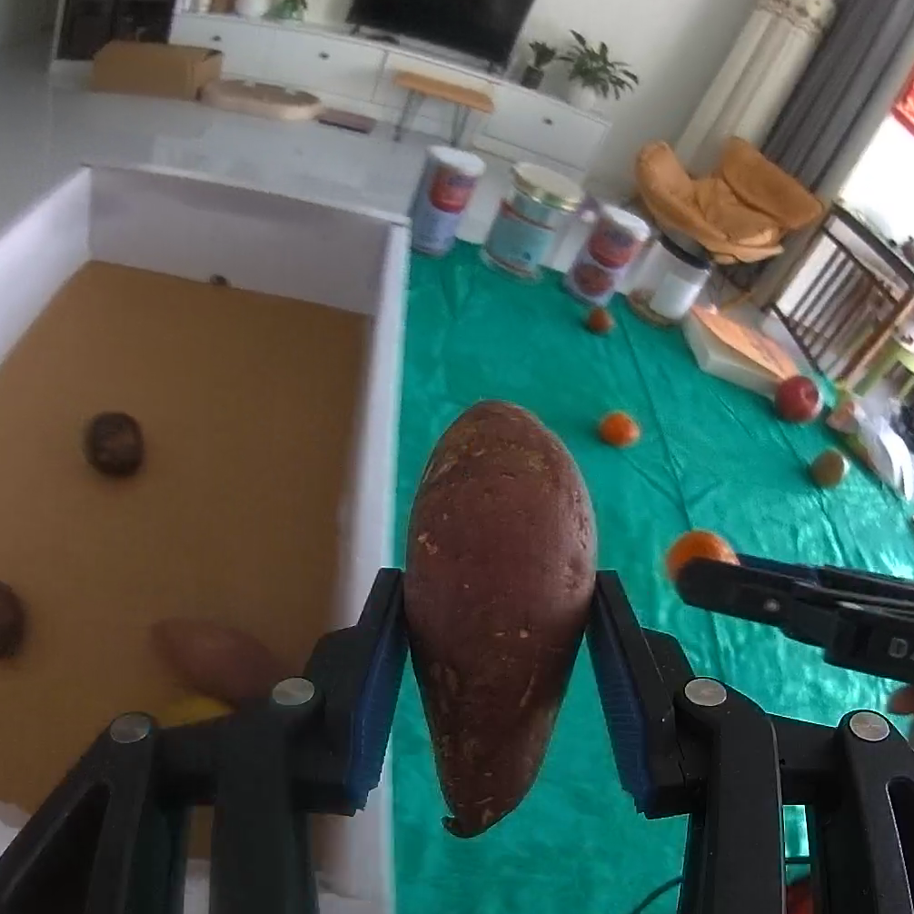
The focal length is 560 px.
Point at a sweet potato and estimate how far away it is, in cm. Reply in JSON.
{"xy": [503, 534], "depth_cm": 9.8}
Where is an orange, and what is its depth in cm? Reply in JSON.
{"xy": [695, 542], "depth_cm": 21.7}
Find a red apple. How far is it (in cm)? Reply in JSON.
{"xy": [797, 399], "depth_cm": 66.7}
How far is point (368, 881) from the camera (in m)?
0.14
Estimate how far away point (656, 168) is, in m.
2.01
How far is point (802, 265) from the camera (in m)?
2.32
